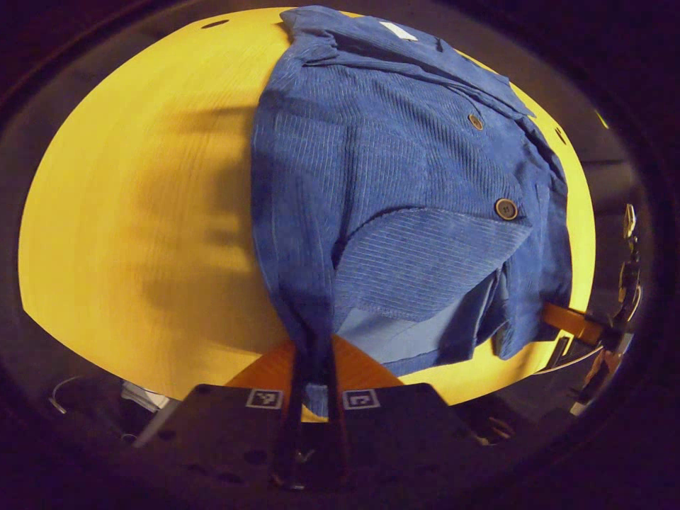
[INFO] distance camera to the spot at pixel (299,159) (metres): 0.12
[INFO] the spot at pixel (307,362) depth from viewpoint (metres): 0.11
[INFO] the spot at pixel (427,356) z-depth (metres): 0.16
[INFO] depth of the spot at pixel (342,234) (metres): 0.13
